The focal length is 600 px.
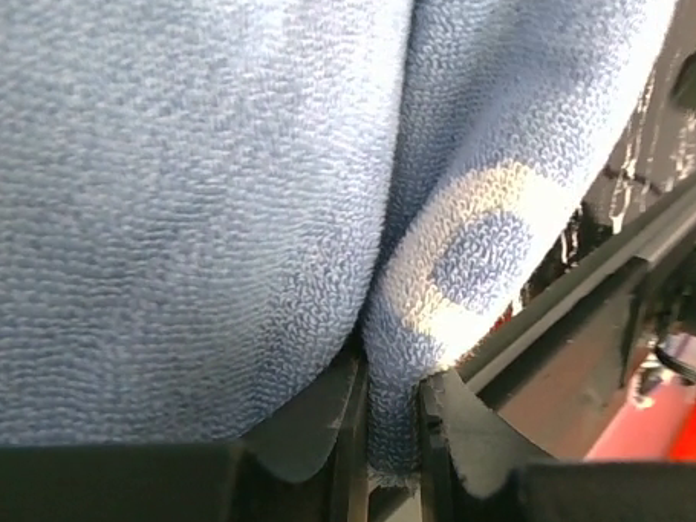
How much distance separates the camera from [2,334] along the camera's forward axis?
80mm

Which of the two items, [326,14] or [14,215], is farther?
[326,14]

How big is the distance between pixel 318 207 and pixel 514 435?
0.177 ft

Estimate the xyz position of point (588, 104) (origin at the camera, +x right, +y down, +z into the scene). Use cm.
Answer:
(4.9, -3.2, 11.7)

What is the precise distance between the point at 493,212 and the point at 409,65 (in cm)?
3.7

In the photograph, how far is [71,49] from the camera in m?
0.076

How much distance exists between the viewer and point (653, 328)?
408mm

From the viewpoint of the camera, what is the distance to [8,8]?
71 mm

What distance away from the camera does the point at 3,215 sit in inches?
3.00

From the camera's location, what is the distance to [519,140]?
0.395 ft

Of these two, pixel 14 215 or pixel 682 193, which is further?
pixel 682 193

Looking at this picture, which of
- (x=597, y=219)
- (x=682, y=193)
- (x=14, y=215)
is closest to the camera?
(x=14, y=215)

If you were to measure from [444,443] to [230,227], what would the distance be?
48 millimetres

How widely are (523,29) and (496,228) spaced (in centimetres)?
4.2

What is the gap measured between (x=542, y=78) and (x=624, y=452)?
474 millimetres

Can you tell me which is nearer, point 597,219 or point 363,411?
point 363,411

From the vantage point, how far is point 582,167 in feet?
0.397

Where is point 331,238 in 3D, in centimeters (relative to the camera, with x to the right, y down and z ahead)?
(-0.3, -0.4, 11.7)

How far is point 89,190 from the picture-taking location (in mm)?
82

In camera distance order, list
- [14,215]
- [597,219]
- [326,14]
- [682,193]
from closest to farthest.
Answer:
[14,215]
[326,14]
[597,219]
[682,193]

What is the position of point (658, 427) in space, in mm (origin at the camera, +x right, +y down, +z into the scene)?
(316, 170, 574)

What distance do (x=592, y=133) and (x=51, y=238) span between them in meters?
0.099

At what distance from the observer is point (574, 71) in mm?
117
